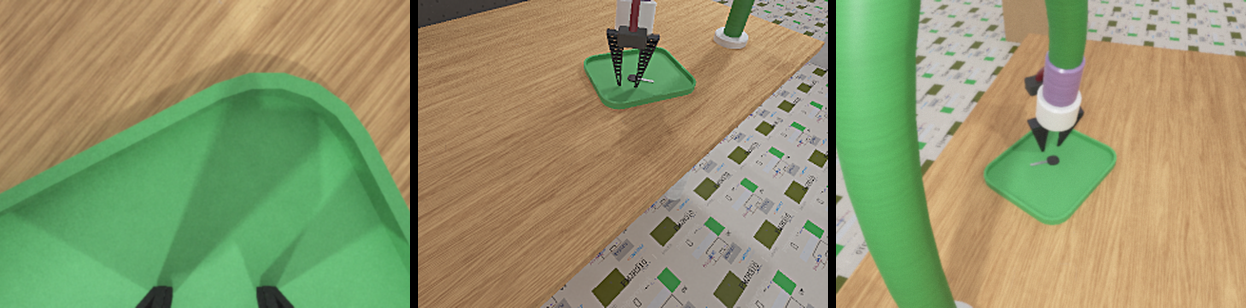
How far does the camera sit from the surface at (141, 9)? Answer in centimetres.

The surface at (141, 9) sits about 11.8 centimeters away.

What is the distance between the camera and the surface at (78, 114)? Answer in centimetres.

The depth is 11.7 centimeters.

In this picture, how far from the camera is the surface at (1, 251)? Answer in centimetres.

Roughly 11.3 centimeters from the viewpoint.

